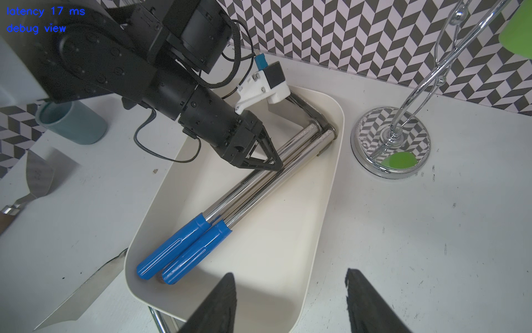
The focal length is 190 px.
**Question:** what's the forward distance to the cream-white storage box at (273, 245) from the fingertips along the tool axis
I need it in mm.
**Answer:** 174 millimeters

